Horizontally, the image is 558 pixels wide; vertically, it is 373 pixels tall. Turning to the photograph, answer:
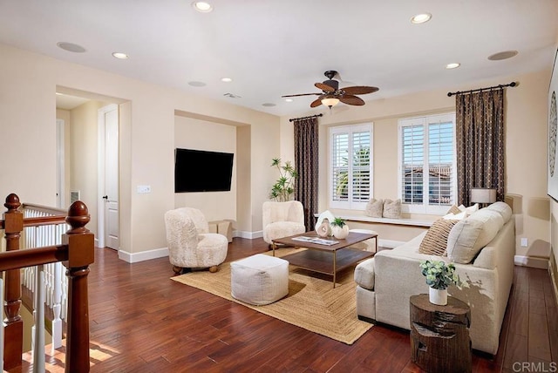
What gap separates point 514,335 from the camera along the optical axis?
2.58m

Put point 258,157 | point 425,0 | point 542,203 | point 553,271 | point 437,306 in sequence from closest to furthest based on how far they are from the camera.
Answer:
point 437,306 → point 425,0 → point 553,271 → point 542,203 → point 258,157

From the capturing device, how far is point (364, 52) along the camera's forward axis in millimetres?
3900

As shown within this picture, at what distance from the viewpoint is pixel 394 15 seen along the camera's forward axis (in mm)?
3008

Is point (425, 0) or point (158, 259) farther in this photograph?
point (158, 259)

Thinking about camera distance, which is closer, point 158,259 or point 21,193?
point 21,193

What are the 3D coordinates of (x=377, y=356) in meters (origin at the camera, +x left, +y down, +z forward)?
(-0.73, 1.25, 2.29)

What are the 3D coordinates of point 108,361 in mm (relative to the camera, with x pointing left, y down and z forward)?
(1235, 1267, 2250)

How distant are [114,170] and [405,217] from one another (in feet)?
18.2

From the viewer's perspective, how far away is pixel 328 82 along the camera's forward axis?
15.0 ft

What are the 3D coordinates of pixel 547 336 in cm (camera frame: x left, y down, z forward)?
(-220, 123, 254)

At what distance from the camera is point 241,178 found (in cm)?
711

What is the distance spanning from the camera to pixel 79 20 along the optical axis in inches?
122

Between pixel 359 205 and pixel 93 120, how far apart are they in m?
5.72

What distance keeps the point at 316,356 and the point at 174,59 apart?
383 cm

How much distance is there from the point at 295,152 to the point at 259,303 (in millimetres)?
4577

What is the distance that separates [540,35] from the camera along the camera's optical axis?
342 cm

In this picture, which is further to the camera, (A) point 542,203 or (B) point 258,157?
(B) point 258,157

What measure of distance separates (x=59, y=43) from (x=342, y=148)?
17.1ft

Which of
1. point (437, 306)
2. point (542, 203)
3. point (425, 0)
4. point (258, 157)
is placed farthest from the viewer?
point (258, 157)

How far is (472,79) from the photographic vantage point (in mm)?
4918

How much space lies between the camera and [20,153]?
3812 mm

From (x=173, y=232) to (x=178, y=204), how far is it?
1.85 m
